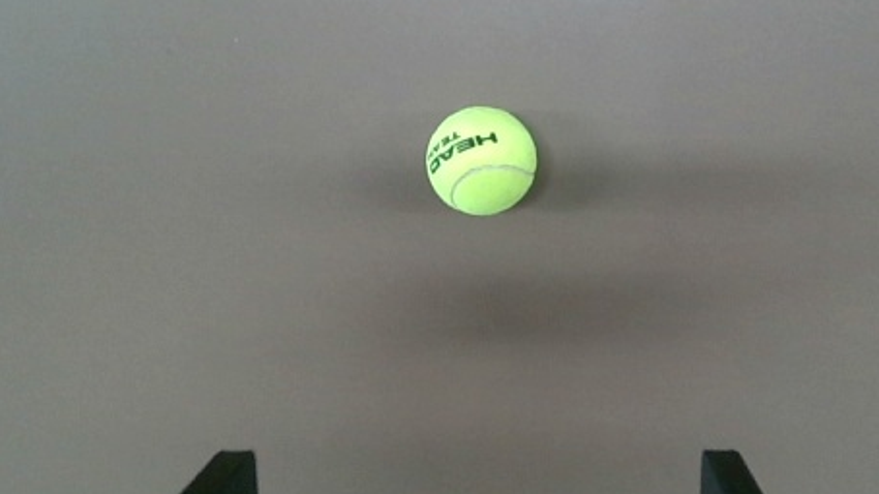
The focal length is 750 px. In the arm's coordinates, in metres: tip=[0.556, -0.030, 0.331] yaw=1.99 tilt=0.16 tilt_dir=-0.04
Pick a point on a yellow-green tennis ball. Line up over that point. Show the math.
Yellow-green tennis ball: at (481, 152)
Spot straight below the gripper: (549, 156)
Offset right in the image ≈ -0.036 m
Offset up in the image ≈ 0.015 m
Image right, in the arm's axes = (cos(yaw), sin(yaw)) = (cos(1.99), sin(1.99)) = (-0.407, 0.913)
Image up, in the arm's axes = (-sin(yaw), cos(yaw)) = (-0.913, -0.407)
Move = offset right * image right + offset up * image up = -0.036 * (-0.407, 0.913) + 0.015 * (-0.913, -0.407) = (0.001, -0.039) m
New position = tip + move = (0.556, -0.030) + (0.001, -0.039) = (0.557, -0.069) m
Length of the move = sqrt(0.001^2 + (-0.039)^2) = 0.039 m
Lined up before the move (within 0.02 m)? 0.039 >= 0.02, so no
